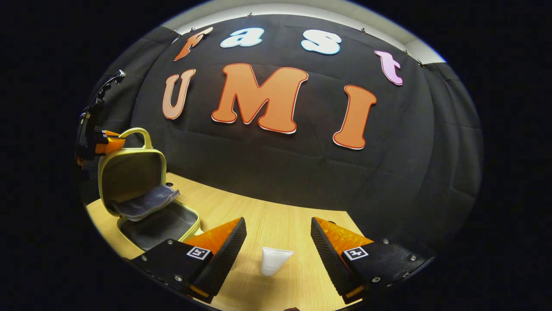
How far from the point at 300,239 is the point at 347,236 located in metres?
0.424

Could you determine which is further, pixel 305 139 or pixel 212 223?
pixel 305 139

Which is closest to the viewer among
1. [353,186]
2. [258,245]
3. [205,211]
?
[258,245]

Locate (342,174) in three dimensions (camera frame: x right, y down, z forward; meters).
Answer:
(0.297, 0.077, 0.572)

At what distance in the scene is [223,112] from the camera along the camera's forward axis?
553 mm

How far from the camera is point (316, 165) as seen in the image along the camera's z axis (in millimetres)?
576

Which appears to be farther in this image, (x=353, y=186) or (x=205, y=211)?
(x=353, y=186)

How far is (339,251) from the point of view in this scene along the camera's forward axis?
0.071 metres

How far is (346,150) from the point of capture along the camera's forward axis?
542mm

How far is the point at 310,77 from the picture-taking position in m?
0.474

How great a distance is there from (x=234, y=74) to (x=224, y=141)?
0.367 m

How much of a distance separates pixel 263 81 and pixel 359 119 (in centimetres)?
45.4

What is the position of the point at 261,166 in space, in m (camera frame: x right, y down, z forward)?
(-0.068, 0.038, 0.606)

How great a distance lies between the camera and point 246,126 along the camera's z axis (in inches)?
22.13

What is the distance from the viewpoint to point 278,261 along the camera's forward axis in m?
0.198

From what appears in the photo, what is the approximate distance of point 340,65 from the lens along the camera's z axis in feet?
1.432

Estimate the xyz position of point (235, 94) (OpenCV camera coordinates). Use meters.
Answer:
(-0.181, -0.322, 0.522)

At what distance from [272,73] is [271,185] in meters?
0.574

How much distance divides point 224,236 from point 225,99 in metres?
0.609

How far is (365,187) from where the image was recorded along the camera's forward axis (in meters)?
0.574

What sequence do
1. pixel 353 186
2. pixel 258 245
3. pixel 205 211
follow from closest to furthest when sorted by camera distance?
pixel 258 245
pixel 205 211
pixel 353 186

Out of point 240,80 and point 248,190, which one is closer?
point 240,80

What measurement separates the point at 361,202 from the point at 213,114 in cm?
89.2
